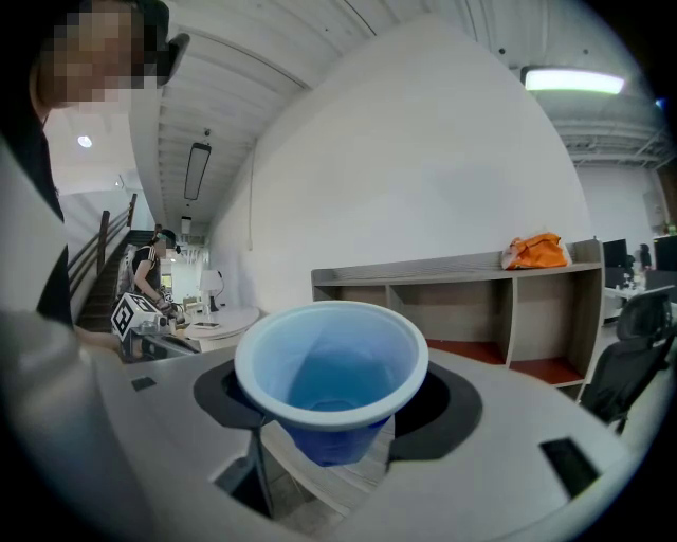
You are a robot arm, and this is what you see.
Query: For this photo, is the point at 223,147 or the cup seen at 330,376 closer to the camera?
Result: cup seen at 330,376
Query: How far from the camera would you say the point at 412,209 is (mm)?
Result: 496
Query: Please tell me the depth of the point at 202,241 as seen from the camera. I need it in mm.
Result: 3962
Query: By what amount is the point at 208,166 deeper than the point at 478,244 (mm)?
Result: 1294
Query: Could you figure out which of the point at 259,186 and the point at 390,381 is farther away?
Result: point at 259,186
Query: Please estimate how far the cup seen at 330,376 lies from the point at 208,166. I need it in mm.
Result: 2814
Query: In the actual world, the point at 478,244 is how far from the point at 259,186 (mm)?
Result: 1607
